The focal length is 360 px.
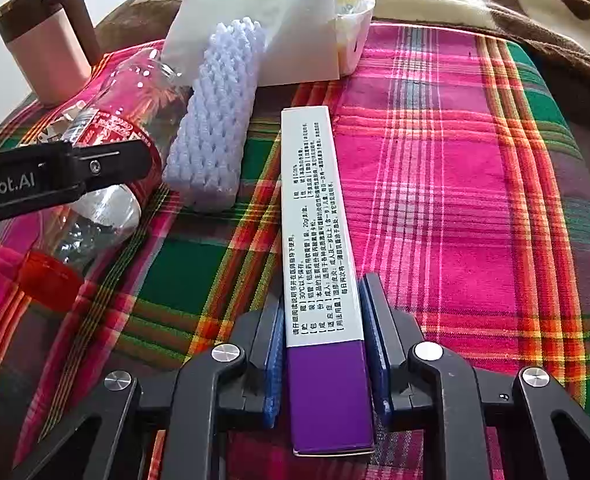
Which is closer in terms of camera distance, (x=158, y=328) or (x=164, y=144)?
(x=158, y=328)

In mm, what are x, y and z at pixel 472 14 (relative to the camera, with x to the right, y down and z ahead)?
(218, -273, 336)

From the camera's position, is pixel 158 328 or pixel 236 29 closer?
pixel 158 328

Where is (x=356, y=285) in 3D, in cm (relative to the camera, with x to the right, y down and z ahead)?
(1.7, 1.3, 10.2)

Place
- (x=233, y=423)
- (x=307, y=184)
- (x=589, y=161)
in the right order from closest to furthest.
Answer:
(x=233, y=423) < (x=307, y=184) < (x=589, y=161)

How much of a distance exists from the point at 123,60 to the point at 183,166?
26.6 centimetres

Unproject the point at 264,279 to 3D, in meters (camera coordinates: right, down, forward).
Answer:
(-0.013, 0.017, 0.149)

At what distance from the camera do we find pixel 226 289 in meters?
0.150

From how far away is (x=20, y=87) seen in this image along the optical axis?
2.905ft

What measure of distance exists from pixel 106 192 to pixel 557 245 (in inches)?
7.88

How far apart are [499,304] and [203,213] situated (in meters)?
0.142

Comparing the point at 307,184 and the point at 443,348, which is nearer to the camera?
the point at 443,348

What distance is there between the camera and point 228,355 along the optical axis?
80 mm

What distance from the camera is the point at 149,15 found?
0.470 metres

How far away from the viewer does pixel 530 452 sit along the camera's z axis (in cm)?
4.9

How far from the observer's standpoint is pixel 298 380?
87 millimetres

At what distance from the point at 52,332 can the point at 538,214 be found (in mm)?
245

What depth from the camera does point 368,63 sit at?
230 millimetres

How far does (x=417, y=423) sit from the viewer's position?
0.227ft

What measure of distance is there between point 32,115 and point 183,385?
394 millimetres

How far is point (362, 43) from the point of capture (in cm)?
21.8

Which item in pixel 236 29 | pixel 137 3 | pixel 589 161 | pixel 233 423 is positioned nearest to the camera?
pixel 233 423

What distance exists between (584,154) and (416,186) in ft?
0.899
